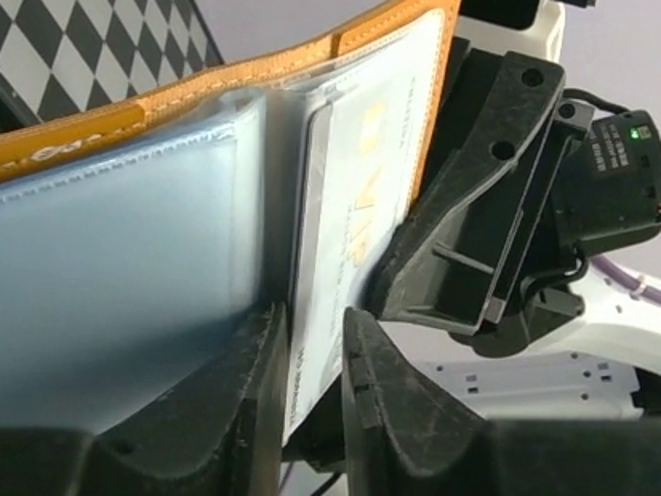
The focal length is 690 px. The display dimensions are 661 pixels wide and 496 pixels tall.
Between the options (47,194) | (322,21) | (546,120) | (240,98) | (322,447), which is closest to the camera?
(47,194)

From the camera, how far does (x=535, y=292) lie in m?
0.371

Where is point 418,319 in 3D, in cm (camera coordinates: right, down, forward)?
(2.8, 2.2, 21.9)

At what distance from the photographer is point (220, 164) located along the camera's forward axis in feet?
0.361

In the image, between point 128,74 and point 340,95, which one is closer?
point 340,95

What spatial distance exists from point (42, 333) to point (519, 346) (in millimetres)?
330

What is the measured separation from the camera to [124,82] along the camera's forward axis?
1.581 ft

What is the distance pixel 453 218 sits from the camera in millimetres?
231

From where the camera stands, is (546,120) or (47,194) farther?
(546,120)

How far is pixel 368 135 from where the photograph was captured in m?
0.151

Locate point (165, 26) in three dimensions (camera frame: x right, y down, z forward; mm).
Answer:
(-139, -187, 576)

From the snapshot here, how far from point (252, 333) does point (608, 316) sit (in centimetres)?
35.4

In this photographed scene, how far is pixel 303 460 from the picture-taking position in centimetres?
58.9

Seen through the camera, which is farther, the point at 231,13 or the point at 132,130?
the point at 231,13

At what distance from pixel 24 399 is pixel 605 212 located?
28.1 cm

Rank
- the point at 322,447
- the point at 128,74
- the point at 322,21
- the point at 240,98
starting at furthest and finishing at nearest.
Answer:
the point at 322,21 → the point at 322,447 → the point at 128,74 → the point at 240,98

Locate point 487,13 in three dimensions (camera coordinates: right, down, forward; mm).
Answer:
(63, -94, 274)

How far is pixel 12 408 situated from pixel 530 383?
499 millimetres

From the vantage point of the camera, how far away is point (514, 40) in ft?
0.893

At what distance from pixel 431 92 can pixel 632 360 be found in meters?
0.356

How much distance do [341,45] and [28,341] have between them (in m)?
0.078

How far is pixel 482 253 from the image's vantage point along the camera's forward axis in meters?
0.245

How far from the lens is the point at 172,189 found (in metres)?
0.106
